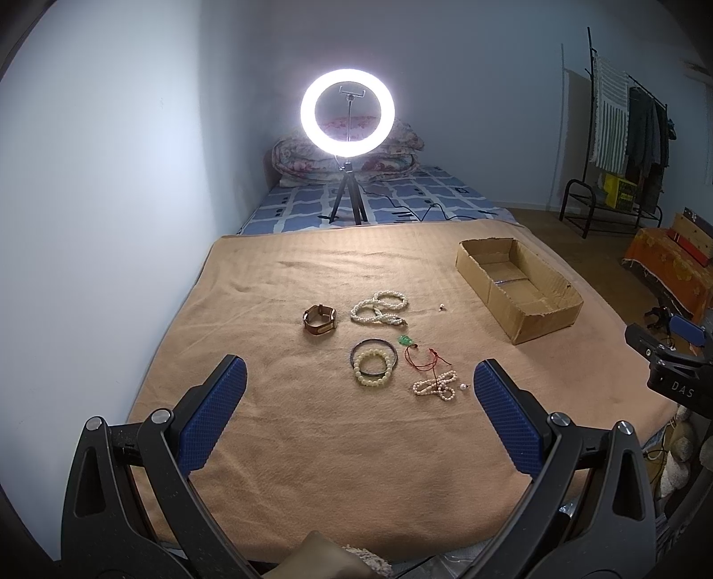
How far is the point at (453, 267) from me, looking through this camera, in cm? 60.1
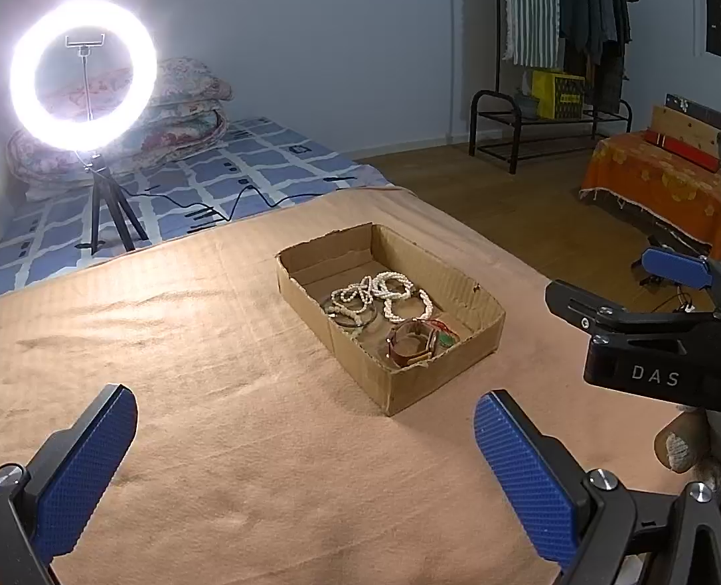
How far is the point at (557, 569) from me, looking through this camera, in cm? 26.1
